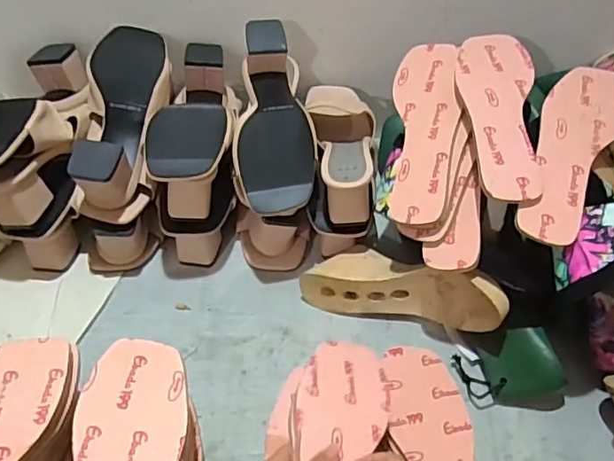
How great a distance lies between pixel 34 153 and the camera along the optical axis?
611mm

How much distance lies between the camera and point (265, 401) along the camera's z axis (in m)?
0.591

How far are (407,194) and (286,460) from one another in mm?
282

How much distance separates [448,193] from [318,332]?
22.2cm

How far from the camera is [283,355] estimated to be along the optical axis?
2.060 feet

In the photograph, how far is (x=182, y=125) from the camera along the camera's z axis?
0.622 meters

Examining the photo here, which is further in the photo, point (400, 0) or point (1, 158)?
point (400, 0)

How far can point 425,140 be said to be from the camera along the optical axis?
59.0cm

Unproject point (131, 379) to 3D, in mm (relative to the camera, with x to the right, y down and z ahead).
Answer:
(-147, 125, 477)

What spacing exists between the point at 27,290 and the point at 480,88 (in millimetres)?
569

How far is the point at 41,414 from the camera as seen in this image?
1.494 feet

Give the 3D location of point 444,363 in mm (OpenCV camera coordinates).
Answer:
(150, 145, 600)

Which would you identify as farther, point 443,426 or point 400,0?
point 400,0

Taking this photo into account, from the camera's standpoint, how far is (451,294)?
59.3cm

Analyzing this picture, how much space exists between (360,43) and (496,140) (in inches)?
11.91

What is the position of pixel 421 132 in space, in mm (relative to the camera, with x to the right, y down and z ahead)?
(124, -106, 598)

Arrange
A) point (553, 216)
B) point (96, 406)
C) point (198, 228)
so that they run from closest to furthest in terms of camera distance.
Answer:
point (96, 406), point (553, 216), point (198, 228)

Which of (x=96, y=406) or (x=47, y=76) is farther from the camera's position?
(x=47, y=76)

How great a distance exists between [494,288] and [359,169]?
7.63 inches

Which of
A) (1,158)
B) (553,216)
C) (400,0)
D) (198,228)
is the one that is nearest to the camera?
(553,216)

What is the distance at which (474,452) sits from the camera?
53.0 centimetres

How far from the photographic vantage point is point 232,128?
64.1cm

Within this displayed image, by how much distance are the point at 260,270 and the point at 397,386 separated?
229 mm
